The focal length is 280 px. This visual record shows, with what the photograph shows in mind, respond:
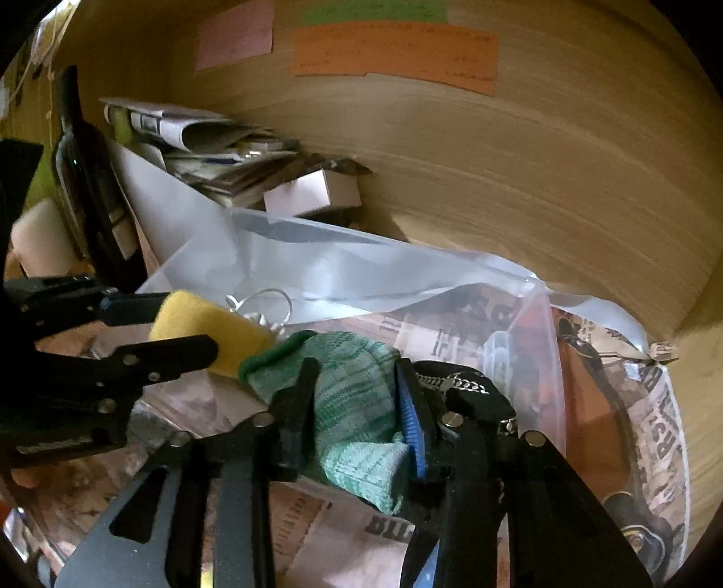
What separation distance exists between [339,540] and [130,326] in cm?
18.0

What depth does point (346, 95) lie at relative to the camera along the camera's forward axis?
22.1 cm

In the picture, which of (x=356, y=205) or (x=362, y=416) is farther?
(x=356, y=205)

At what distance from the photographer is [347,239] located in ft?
0.719

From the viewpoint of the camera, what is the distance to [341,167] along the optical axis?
0.793ft

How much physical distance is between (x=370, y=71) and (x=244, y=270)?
0.228 meters

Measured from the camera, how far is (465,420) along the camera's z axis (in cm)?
7.7

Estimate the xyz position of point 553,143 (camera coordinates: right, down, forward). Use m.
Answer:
(0.168, -0.133, 0.163)

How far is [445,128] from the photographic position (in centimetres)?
20.5

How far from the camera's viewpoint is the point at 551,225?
0.208m

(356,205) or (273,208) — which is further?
(356,205)

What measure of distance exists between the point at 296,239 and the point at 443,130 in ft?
0.538

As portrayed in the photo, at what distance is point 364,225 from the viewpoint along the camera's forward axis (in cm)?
30.6

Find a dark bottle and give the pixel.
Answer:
(86, 180)

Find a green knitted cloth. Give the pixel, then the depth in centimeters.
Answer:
(353, 398), 9.0 centimeters

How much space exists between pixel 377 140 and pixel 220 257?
187mm

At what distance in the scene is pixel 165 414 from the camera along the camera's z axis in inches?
6.08

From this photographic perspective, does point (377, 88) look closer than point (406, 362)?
No

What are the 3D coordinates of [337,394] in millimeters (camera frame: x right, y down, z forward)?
(-6, 32, 90)
